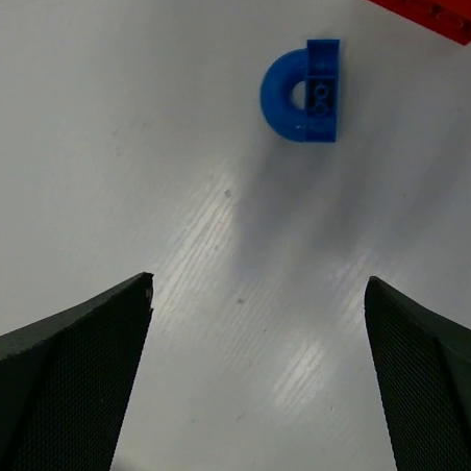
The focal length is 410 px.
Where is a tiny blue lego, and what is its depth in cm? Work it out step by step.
Location: (312, 65)
Edge pixels: (300, 49), (300, 142)
Span in pixels = 142 - 49 = 93 px
True span ≈ 4.5 cm
Distance = focal length × true span / span in pixels = 410 × 4.5 / 93 = 19.8 cm
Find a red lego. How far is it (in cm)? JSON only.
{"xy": [460, 9], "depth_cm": 17.0}
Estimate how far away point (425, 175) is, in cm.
21.5
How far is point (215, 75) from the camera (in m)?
0.214
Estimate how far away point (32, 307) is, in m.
0.251
